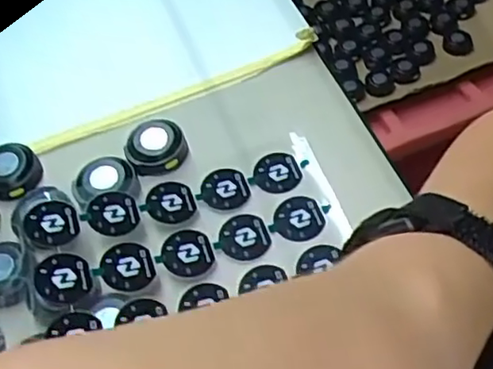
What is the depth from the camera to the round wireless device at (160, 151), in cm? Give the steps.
Edges: (124, 147), (188, 147)
True span parallel to the image plane ≈ 3.3 cm
Apparent span = 188 - 124 = 64 px
Focal length ≈ 640 px
Depth = focal length * true span / apparent span = 640 * 3.3 / 64 = 33.0 cm
